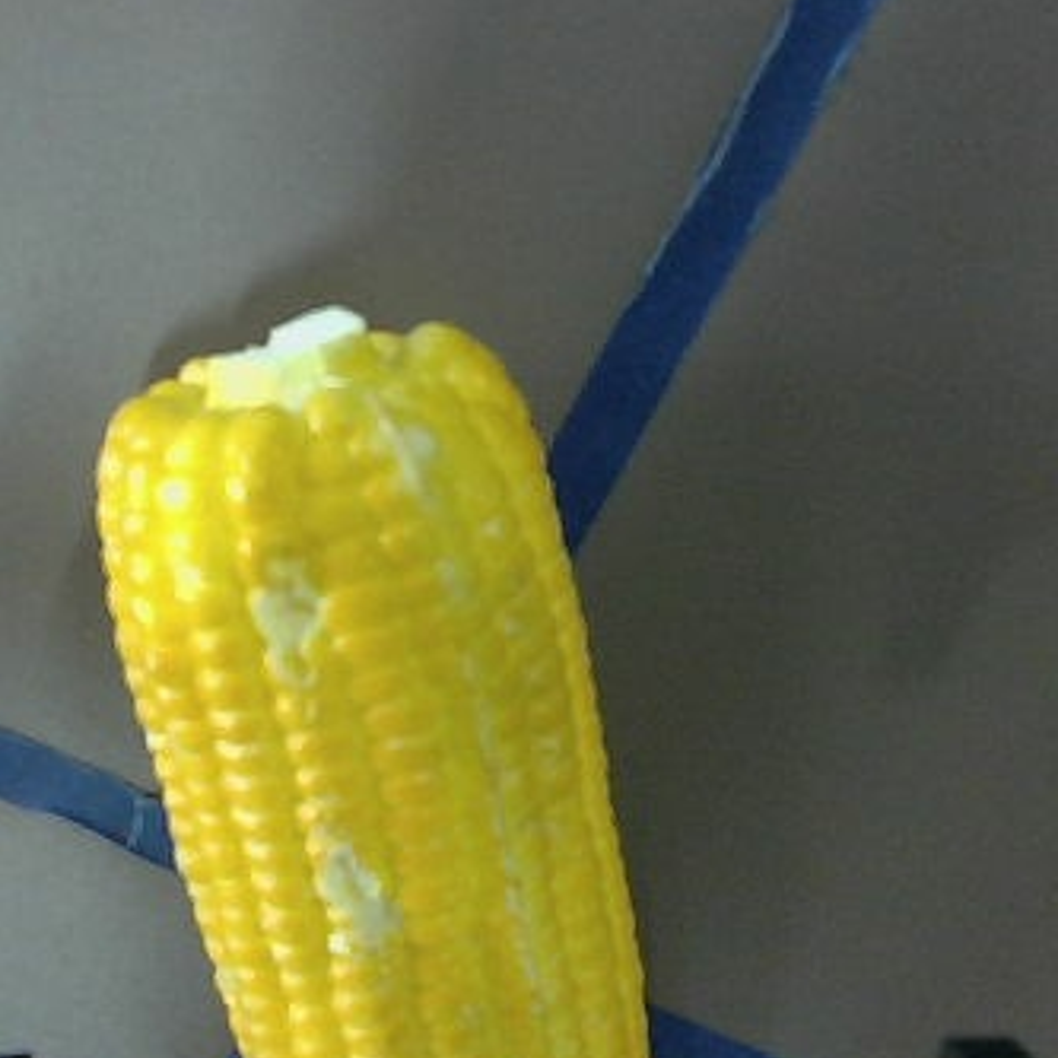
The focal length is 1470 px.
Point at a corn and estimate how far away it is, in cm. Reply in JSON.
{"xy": [341, 595], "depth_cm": 15.7}
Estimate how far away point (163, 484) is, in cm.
15.8
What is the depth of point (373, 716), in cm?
15.9
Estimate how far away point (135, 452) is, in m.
0.162
